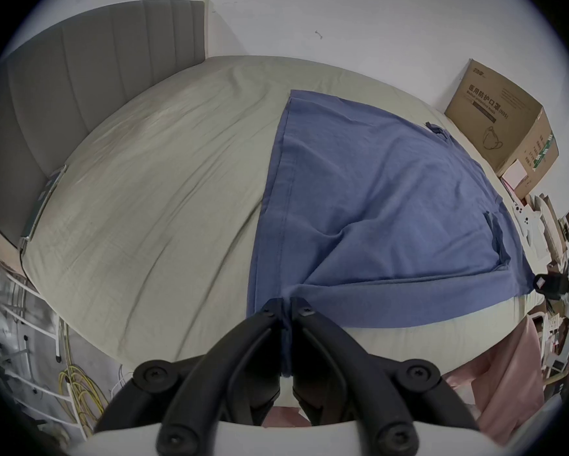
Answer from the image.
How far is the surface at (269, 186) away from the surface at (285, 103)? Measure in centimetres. 23.5
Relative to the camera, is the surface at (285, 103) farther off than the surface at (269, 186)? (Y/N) Y
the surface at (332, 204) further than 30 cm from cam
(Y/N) N
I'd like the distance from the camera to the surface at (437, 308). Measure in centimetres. 13.1
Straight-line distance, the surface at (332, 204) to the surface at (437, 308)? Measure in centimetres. 15.4
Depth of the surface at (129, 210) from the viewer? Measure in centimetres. 15.1
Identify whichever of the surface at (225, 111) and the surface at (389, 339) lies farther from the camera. surface at (225, 111)
